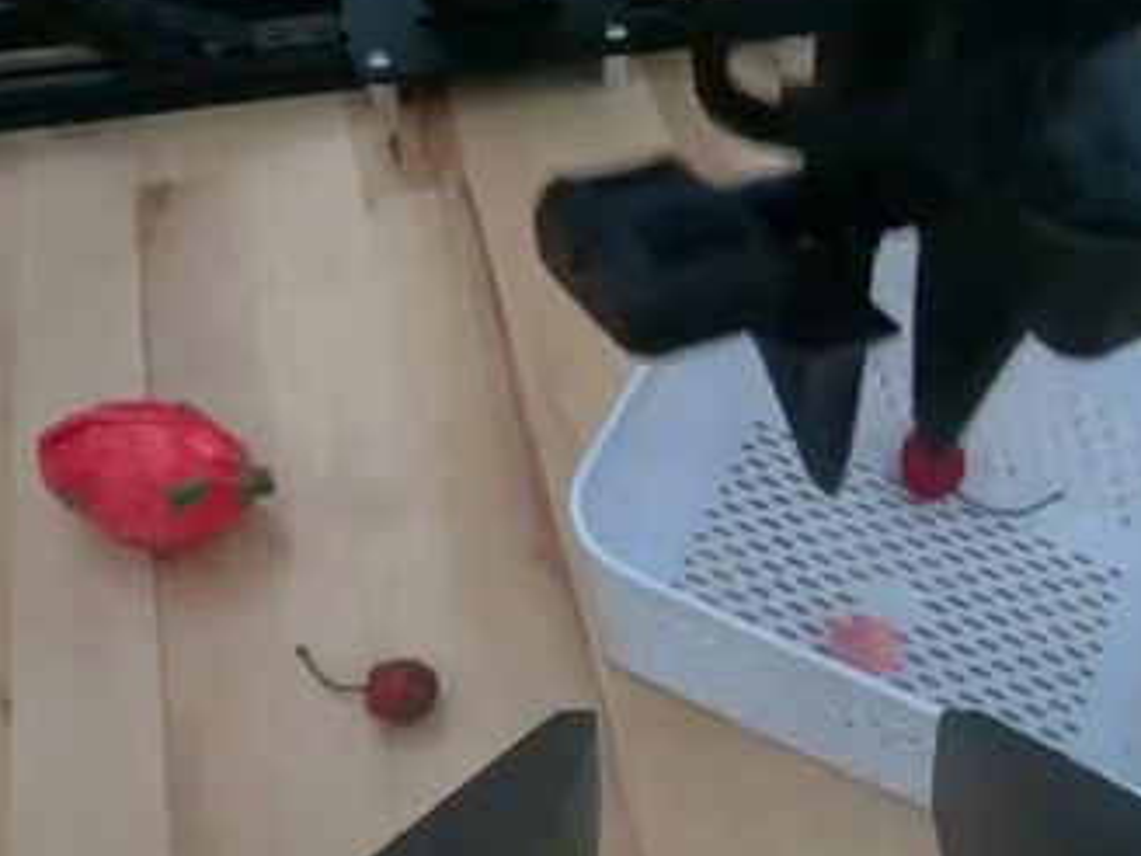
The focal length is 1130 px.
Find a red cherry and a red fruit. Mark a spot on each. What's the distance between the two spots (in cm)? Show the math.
Red cherry: pixel (920, 481), depth ≈ 40.6 cm
Red fruit: pixel (154, 474), depth ≈ 35.8 cm
Gap in the image plane ≈ 25.4 cm
Depth gap = 40.6 − 35.8 = 4.8 cm
Total distance = √(gap in the image plane² + depth gap²) = √(25.4² + 4.8²) = 25.8 cm
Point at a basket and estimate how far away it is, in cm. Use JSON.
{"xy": [1090, 614], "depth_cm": 39.4}
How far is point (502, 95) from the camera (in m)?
0.513
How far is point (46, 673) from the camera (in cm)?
36.3
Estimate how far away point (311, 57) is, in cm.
49.8
